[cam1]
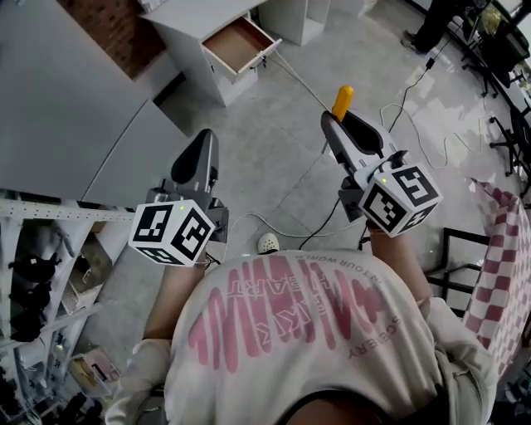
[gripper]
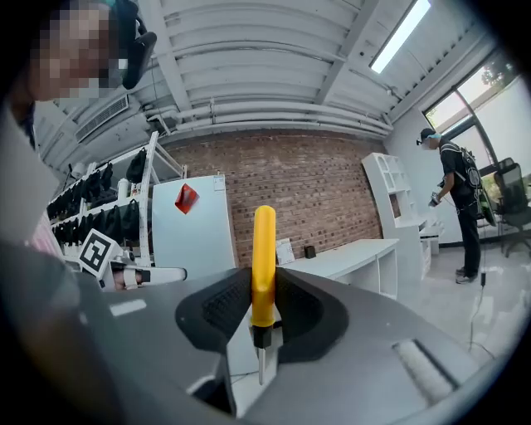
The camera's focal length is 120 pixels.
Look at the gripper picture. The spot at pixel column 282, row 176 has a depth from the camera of 1545 mm.
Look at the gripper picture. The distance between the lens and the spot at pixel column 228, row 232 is 736 mm.
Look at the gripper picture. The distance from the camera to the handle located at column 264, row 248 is 107 mm.
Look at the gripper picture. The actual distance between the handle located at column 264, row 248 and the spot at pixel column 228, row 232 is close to 673 mm.
